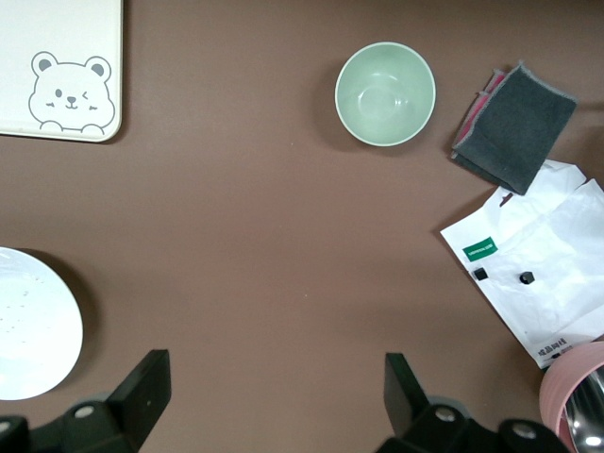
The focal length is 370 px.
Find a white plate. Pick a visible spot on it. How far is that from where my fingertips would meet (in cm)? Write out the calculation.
Where the fingertips would meet: at (280, 360), depth ≈ 16.4 cm
White plate: at (33, 326), depth ≈ 53.4 cm
Forward = object depth − fingertip depth = 53.4 − 16.4 = 37.0 cm
Right of the fingertips ≈ -38.9 cm
Down from the fingertips ≈ 8.5 cm
Straight-line distance = √(forward² + right² + down²) = √(37.0² + (-38.9)² + 8.5²) = 54.4 cm
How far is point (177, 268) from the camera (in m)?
0.525
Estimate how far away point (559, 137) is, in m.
0.497
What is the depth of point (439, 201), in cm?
51.0
